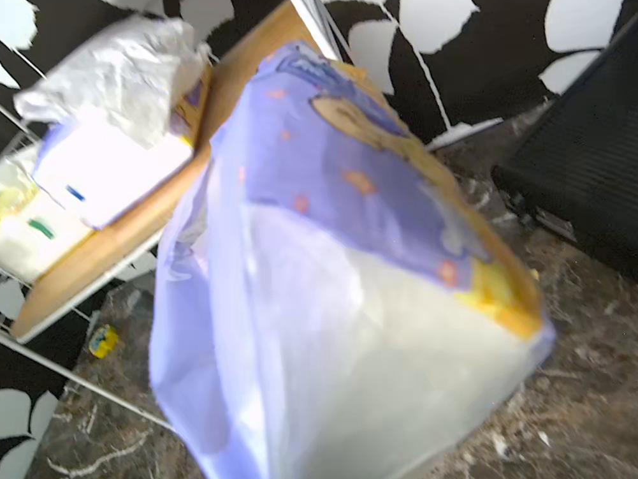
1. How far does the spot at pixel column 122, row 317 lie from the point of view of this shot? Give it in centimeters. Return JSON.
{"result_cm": 76.7}
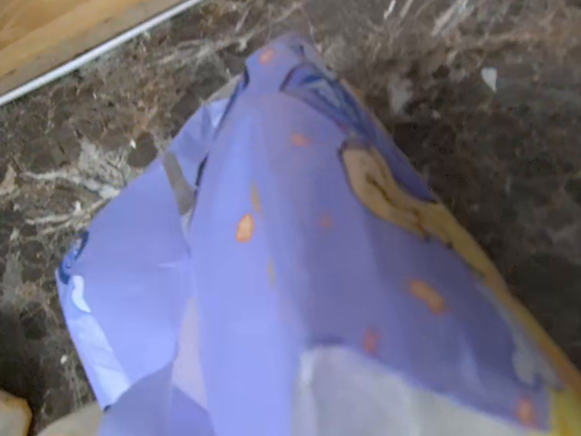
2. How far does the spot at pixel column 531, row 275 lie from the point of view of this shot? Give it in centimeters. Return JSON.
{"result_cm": 14.2}
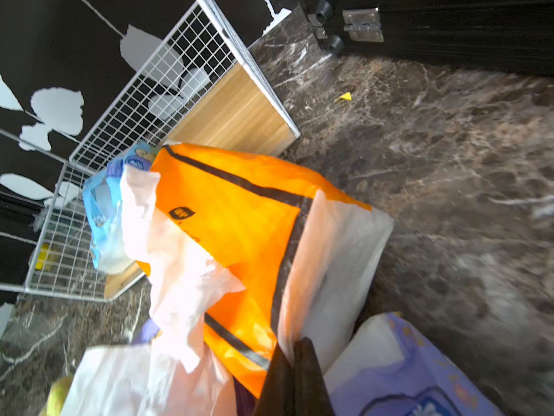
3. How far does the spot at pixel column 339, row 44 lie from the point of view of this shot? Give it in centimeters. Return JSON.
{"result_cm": 21.0}
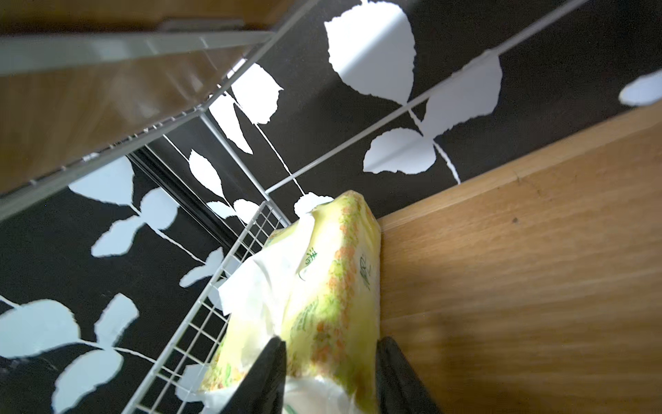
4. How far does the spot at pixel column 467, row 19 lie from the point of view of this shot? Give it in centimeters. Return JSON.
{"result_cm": 18.2}
